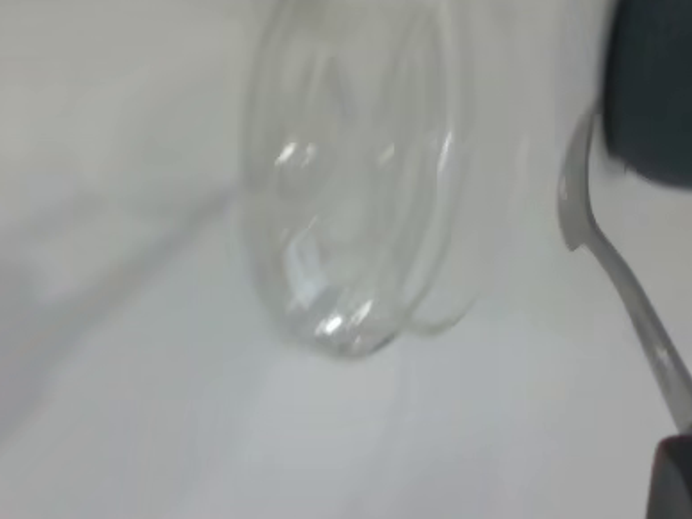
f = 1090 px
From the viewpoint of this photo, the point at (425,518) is 0.33 meters away.
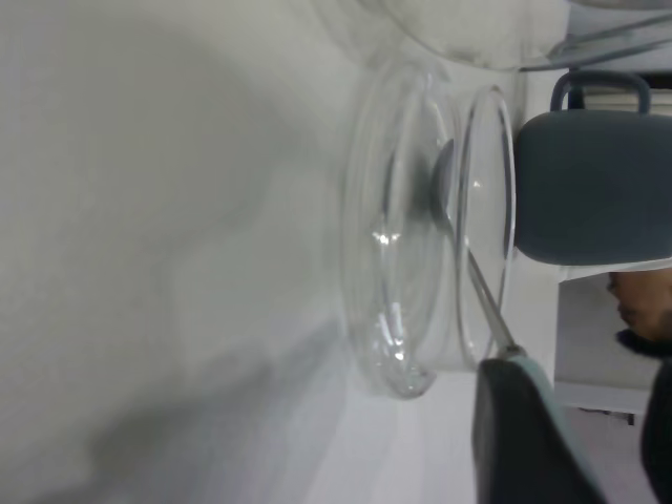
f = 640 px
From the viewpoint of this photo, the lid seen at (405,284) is 0.21 meters away.
